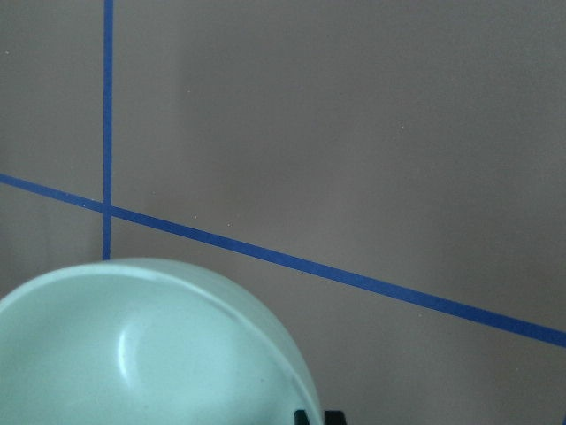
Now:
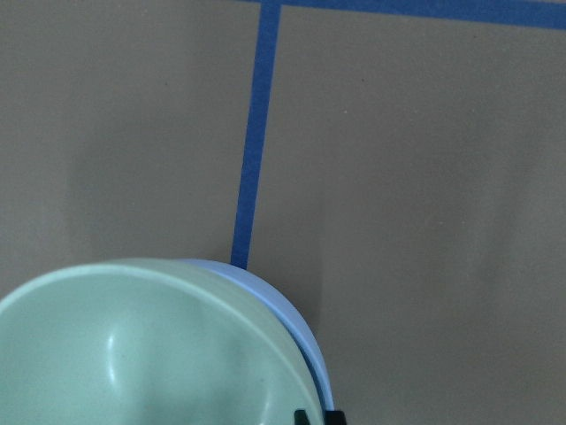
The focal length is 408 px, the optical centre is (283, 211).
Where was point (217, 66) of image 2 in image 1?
[88, 238]
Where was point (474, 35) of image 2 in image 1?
[187, 243]
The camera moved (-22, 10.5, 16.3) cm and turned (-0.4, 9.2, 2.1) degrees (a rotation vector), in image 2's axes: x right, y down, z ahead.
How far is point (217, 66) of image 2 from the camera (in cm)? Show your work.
Same point in image 1: (88, 238)
Lens distortion: small
With the camera's turn undone = (88, 238) rotated by (0.4, -9.2, -2.1) degrees = (1, 247)
Parallax in x = 1 − 217 = -216 px
Pixels from centre = 1 − 283 = -282 px
Depth = (focal length × move right − pixels from centre × move ahead) / parallax = (408 × (-22) − (-282) × 16.3) / (-216) = (-8976 − (-4596.6)) / (-216) = -4379.4 / (-216) = 20.3 cm
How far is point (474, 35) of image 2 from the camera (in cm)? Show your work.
Same point in image 1: (187, 243)
Lens distortion: small
With the camera's turn undone = (187, 243) rotated by (0.4, -9.2, -2.1) degrees = (116, 247)
Parallax in x = 116 − 474 = -358 px
Pixels from centre = 116 − 283 = -167 px
Depth = (focal length × move right − pixels from centre × move ahead) / parallax = (408 × (-22) − (-167) × 16.3) / (-358) = (-8976 − (-2722.1)) / (-358) = -6253.9 / (-358) = 17.5 cm
